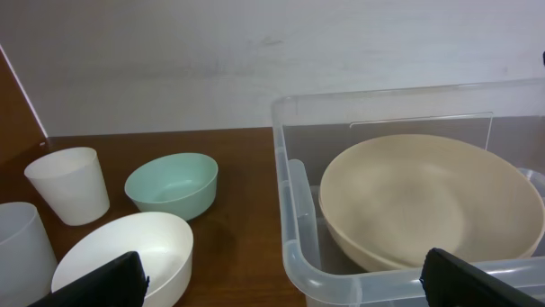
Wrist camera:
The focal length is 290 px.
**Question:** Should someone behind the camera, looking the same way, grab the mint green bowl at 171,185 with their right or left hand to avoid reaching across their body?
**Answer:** left

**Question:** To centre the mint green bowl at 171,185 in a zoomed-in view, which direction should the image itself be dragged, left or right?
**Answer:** right

